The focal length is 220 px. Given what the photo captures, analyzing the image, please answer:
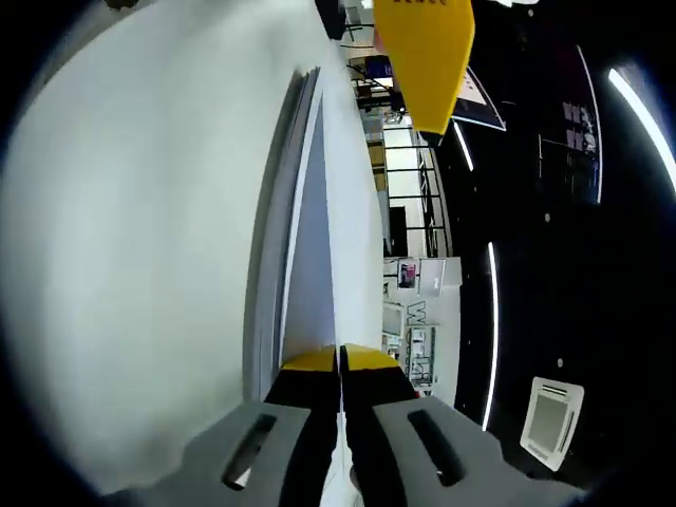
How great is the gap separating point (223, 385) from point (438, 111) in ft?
0.571

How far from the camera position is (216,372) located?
0.210ft

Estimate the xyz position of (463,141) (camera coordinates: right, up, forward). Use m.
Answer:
(2.632, 2.318, 3.777)

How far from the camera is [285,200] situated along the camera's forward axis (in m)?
0.098

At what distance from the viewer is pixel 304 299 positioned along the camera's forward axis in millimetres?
104

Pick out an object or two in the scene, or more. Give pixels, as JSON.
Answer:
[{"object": "white table", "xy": [127, 265]}]

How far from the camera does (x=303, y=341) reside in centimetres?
10.0

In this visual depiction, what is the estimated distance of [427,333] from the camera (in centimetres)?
469.2

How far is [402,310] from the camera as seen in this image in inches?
72.52

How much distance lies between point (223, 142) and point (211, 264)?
1.91 inches

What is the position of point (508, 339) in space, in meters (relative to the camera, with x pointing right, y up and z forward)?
(2.711, -1.427, 2.582)

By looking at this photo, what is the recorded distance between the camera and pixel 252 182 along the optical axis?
9.6 cm

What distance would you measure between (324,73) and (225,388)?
1.014ft

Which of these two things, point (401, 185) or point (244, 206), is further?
point (401, 185)

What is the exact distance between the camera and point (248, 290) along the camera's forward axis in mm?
91

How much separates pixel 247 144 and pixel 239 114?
1.5cm

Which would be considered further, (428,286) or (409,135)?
(409,135)

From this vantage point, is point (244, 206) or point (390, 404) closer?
point (390, 404)
